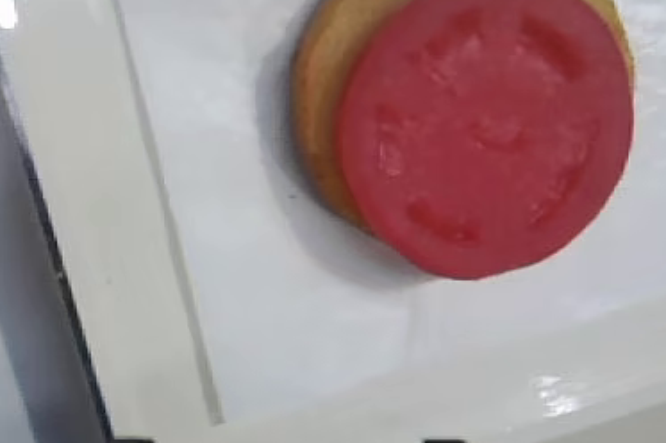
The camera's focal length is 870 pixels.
The breadth of the tomato slice @ x=486, y=117 is about 8cm.
Measured from the camera, the tomato slice @ x=486, y=117 is 23cm away.
